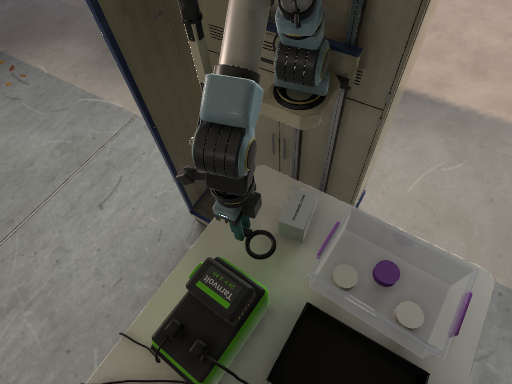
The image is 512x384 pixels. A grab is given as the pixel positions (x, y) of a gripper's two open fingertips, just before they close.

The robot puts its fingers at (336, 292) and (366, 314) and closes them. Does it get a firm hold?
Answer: No

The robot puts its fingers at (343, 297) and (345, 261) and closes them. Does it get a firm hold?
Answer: Yes

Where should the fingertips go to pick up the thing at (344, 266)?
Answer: [[329, 270], [359, 287]]

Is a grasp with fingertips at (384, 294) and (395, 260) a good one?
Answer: Yes

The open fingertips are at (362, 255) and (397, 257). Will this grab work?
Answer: No

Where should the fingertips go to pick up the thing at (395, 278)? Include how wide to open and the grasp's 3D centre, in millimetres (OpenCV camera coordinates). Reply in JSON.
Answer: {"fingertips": [[370, 263], [399, 287]], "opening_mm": 73, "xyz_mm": [280, 180, 712]}

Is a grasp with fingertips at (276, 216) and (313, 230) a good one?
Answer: Yes

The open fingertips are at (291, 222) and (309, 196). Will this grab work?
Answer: No

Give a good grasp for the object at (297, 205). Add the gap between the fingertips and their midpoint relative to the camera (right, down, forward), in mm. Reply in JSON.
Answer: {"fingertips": [[282, 208], [315, 220]], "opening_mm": 82, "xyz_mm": [100, 52, 767]}

